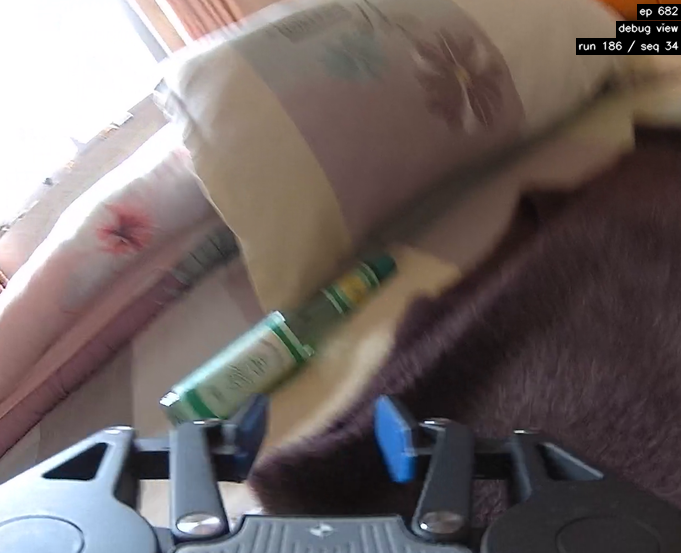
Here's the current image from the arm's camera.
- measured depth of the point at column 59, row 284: 505 millimetres.
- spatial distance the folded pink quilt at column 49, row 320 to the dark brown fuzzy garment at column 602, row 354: 672 millimetres.
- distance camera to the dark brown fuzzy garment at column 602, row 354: 198 millimetres.
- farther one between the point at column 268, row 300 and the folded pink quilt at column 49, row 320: The folded pink quilt at column 49, row 320.
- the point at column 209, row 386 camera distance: 338 millimetres.
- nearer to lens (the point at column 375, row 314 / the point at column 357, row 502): The point at column 357, row 502.
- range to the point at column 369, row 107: 391 millimetres.
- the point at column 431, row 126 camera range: 400 millimetres.
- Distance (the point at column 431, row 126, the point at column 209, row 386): 334 millimetres.
